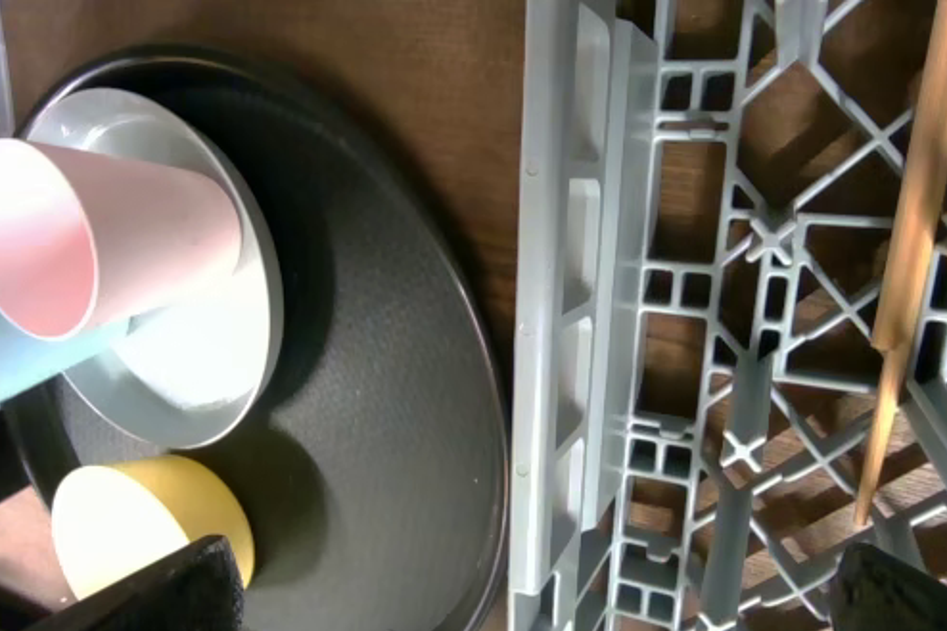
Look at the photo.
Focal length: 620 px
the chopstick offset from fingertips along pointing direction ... 119 millimetres
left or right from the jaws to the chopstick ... right
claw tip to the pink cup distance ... 225 millimetres
